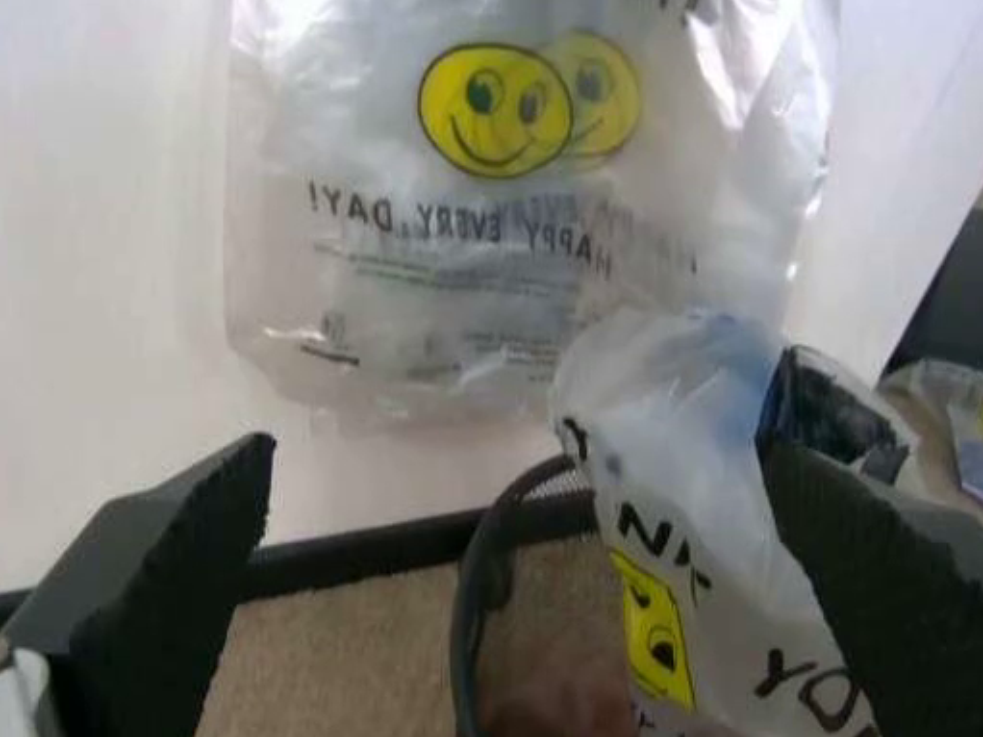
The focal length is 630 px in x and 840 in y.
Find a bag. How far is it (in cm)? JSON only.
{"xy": [466, 172], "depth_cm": 38.5}
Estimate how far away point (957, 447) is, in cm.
87.2
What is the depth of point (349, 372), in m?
0.41
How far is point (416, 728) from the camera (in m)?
0.55
